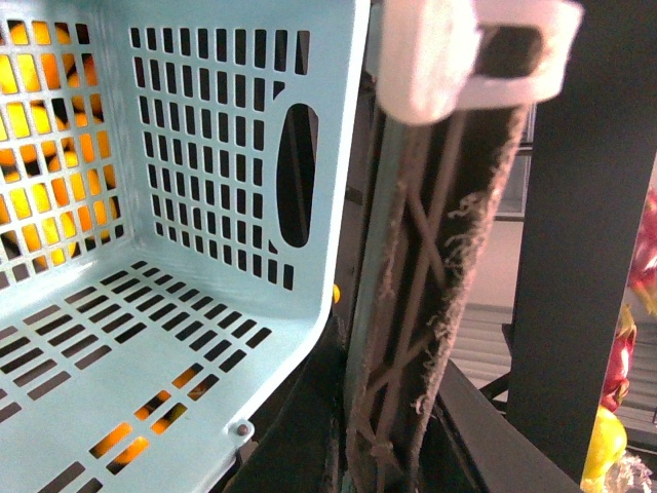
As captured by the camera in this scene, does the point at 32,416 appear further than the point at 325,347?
Yes

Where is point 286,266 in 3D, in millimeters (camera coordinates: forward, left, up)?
(308, 31, -11)

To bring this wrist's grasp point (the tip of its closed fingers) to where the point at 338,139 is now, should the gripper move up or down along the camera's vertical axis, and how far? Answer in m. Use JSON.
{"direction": "up", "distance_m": 0.084}

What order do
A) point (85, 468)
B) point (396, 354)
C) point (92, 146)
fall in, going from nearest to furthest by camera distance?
point (396, 354), point (85, 468), point (92, 146)

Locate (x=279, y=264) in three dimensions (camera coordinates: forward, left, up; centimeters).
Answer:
(31.1, 3.7, -0.9)

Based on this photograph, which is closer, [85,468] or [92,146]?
[85,468]

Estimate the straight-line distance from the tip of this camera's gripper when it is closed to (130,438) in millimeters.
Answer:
200

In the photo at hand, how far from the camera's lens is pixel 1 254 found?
0.277 meters

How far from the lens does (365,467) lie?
71mm

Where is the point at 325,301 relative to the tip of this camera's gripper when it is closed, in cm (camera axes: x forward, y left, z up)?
(19.8, 1.2, -1.8)

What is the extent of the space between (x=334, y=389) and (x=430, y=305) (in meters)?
0.023

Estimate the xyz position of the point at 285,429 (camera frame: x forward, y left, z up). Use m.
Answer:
(0.064, 0.007, -0.028)

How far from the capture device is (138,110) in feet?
1.031

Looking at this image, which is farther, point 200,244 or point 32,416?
point 200,244

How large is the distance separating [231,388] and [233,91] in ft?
0.638

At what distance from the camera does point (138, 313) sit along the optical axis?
31.3cm

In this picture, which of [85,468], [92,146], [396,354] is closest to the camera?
[396,354]

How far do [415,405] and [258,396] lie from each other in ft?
0.693

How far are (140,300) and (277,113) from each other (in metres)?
0.184

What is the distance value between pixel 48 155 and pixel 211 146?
0.114 m

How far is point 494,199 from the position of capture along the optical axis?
0.059m

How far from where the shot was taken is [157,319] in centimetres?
31.1

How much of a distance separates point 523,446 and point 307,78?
0.223 meters

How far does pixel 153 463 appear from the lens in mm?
220

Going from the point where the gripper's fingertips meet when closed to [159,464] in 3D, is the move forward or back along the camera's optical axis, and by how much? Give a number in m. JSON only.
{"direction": "forward", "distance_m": 0.118}

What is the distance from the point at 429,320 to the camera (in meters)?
0.063

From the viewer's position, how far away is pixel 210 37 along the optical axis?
26.0cm
